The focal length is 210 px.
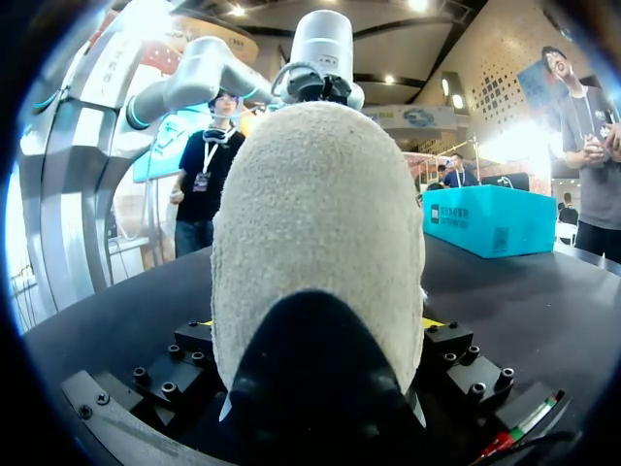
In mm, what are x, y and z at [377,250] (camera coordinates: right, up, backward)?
(14, -3, -50)

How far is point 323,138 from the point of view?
5.0 centimetres

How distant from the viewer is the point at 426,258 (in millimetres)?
339

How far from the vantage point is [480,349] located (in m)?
0.100

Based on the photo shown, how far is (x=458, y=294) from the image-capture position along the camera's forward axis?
0.192m

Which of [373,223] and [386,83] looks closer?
[373,223]

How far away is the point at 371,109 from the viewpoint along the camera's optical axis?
5898 mm

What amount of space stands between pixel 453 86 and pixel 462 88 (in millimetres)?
276

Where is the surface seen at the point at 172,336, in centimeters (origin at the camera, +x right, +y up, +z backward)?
(-13.0, -8.3, -12.3)

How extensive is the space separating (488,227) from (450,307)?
9.35 inches

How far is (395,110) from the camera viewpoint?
213.99 inches

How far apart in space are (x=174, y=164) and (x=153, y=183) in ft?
0.967

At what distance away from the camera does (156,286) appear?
0.217 metres

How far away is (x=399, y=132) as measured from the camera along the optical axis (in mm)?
5682

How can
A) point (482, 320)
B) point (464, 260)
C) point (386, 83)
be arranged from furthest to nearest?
1. point (386, 83)
2. point (464, 260)
3. point (482, 320)

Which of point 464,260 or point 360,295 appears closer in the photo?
point 360,295

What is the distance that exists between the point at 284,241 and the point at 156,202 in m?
2.234

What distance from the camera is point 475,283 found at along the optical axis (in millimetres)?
210

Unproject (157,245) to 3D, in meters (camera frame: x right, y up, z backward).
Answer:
(-1.771, -0.067, -1.637)

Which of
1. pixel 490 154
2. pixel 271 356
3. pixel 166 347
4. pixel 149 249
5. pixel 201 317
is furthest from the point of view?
pixel 490 154

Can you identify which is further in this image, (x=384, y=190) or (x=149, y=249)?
(x=149, y=249)

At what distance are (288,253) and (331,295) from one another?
0.014 meters
